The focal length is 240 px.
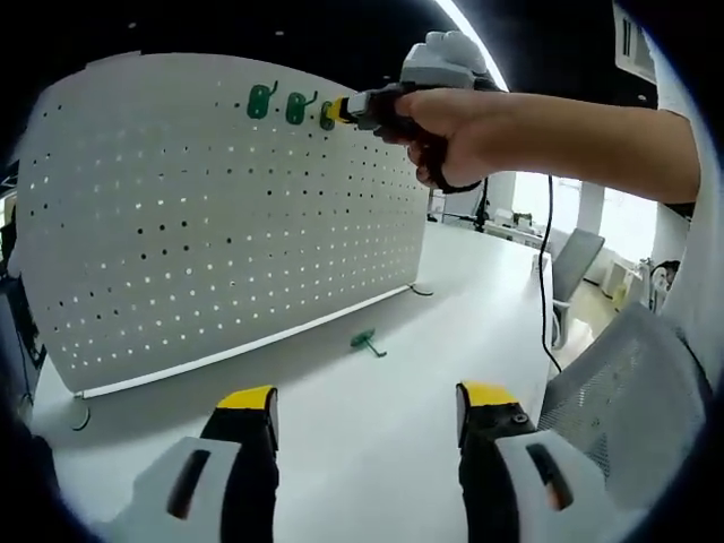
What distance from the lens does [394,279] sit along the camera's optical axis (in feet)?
1.681

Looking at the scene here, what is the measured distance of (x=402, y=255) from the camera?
19.84 inches

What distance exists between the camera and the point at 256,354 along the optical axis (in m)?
0.291

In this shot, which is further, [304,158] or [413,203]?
[413,203]

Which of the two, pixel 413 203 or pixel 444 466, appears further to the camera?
pixel 413 203

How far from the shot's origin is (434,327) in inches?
15.99

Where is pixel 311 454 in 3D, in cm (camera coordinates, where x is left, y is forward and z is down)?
(4.8, 17.1, 16.2)

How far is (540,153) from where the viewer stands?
10.0 cm

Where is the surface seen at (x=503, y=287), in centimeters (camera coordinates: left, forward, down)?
(-41.8, 63.2, 3.5)

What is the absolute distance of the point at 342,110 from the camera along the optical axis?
0.221 metres

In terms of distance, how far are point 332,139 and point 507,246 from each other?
1.511 metres

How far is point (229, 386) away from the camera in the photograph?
0.748 ft

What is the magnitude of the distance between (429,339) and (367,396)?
160 mm

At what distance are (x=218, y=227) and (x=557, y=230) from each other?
5.609 metres

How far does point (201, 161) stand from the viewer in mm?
182

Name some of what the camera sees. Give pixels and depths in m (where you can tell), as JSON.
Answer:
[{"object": "mesh chair", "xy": [617, 385]}, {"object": "white table", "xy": [453, 294], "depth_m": 0.554}, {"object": "spare green hook", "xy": [365, 341], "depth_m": 0.345}]

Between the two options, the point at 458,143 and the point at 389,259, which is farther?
the point at 389,259

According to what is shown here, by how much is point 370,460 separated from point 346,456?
22mm
